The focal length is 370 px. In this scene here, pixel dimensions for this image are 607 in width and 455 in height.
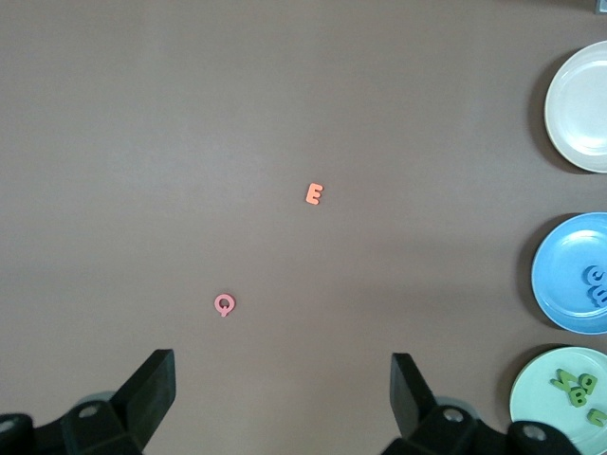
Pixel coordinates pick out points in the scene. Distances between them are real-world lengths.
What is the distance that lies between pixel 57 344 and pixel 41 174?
29.3cm

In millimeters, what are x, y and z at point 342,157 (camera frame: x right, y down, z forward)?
(59, -120, 598)

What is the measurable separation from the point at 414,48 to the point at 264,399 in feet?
2.081

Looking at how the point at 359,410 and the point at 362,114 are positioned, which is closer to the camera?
the point at 362,114

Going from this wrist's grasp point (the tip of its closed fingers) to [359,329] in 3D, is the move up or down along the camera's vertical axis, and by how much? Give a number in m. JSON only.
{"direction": "down", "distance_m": 0.103}

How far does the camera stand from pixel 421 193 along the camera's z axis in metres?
0.599

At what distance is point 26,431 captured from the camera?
0.339ft

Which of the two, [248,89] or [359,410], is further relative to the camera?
[359,410]

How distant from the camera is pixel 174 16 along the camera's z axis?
0.584 m

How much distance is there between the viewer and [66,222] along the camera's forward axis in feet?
2.021

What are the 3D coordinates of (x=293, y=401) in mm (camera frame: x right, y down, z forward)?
(-22, 294, 634)

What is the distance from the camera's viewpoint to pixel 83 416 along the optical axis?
10.5cm

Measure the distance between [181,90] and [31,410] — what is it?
61.8cm

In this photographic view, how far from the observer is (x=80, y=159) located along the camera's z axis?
1.990 ft

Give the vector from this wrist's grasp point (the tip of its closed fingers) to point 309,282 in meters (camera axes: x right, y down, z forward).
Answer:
(0.016, 0.022, 0.451)

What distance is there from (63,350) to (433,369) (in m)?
0.642

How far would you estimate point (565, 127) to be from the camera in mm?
581

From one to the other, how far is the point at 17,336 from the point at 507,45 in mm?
954

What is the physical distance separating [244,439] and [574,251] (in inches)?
25.26

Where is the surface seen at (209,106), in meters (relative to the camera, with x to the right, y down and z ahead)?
(-0.158, -0.203, 0.595)

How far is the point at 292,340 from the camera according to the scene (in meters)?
0.625

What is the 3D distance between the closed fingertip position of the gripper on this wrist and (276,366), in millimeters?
496

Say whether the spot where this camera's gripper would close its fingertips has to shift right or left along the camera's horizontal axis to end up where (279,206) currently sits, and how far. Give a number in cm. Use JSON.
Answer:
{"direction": "left", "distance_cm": 3.4}

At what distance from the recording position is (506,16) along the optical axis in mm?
574
